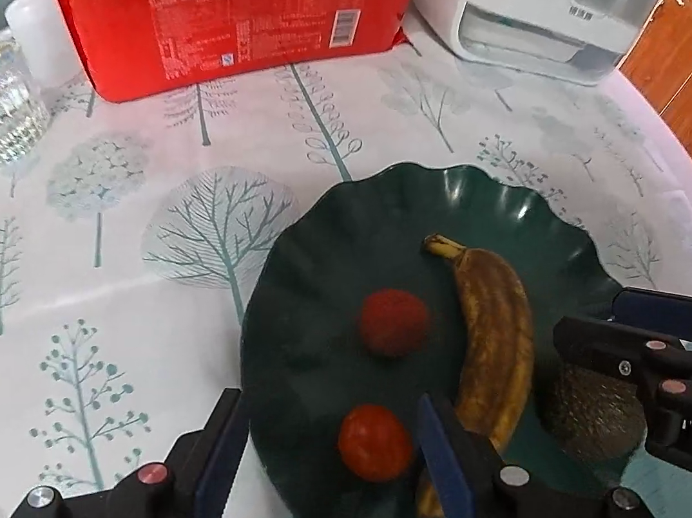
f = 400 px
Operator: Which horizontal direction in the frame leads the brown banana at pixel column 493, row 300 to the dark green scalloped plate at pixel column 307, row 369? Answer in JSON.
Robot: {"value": "left"}
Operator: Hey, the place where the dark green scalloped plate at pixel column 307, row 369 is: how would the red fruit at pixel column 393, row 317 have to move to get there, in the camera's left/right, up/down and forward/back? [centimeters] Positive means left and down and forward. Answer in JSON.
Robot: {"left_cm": 4.1, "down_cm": 2.5, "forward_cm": 0.0}
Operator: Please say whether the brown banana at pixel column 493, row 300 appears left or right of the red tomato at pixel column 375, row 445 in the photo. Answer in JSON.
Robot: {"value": "right"}
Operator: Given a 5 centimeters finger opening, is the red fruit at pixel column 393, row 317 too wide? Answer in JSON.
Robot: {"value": false}
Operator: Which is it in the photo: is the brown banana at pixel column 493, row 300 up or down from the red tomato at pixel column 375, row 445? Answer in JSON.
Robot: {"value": "up"}
